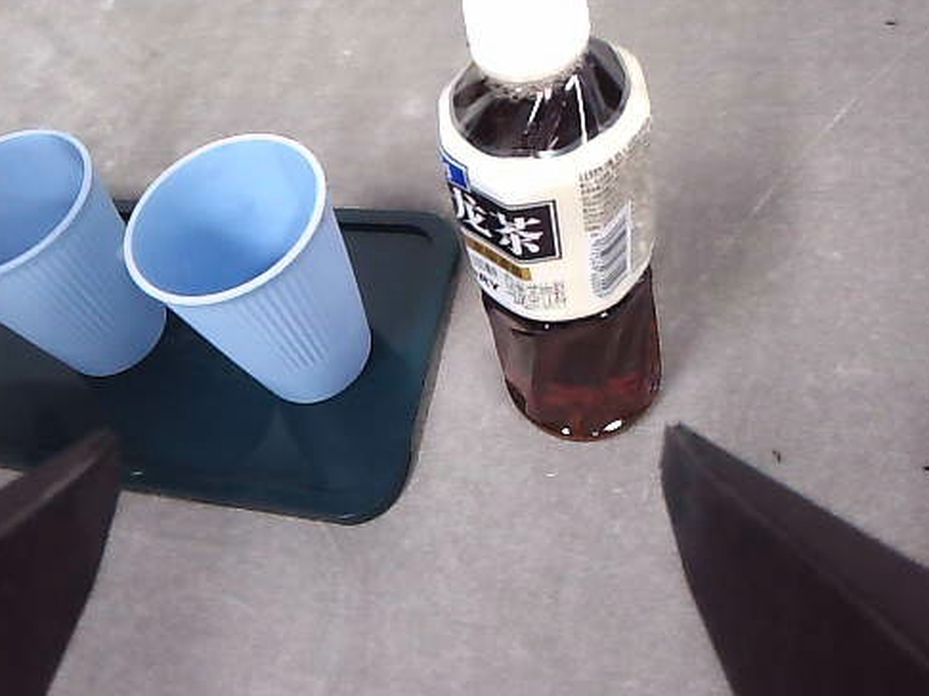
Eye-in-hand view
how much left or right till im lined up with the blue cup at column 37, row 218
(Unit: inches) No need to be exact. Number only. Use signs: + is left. +7
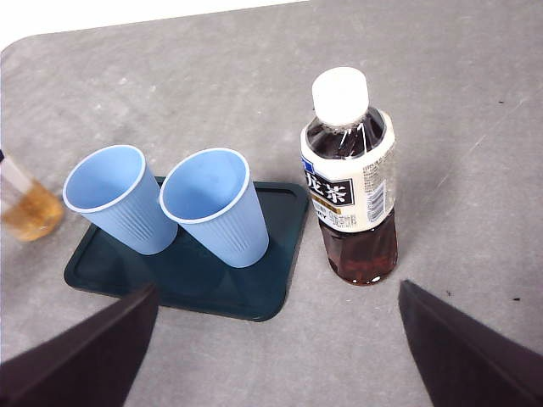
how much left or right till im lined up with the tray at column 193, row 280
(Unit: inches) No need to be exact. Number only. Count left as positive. +4
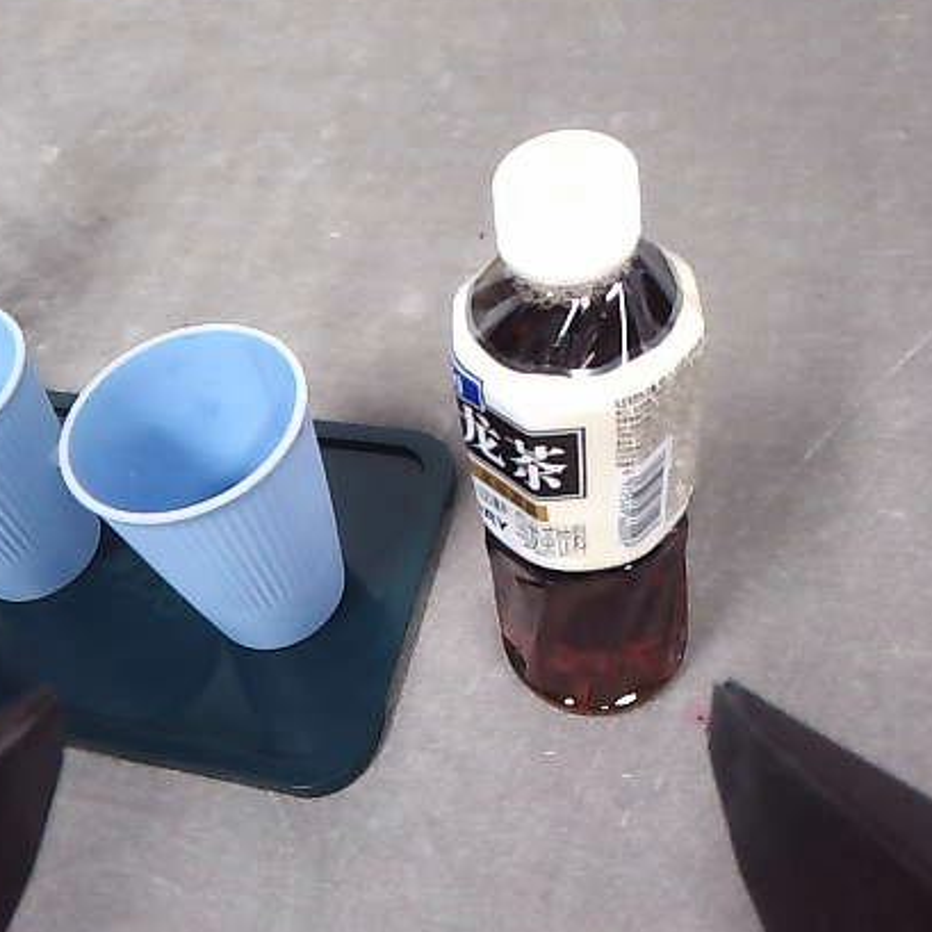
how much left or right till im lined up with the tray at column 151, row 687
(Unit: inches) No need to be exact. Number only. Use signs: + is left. +4
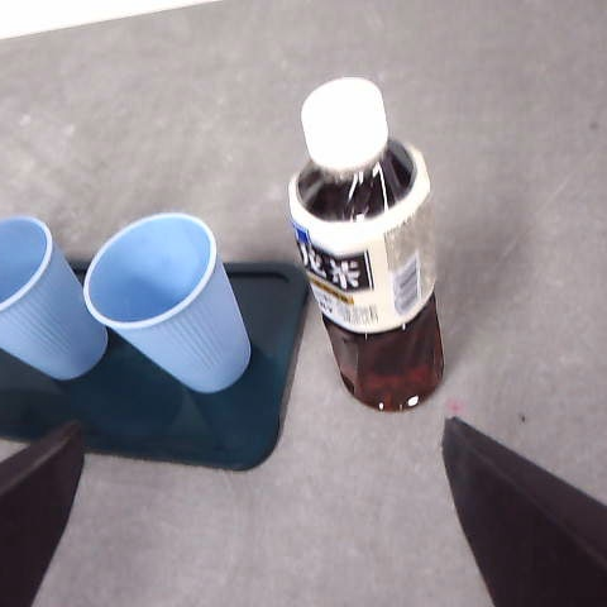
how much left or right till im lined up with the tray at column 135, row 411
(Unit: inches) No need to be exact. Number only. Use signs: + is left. +4
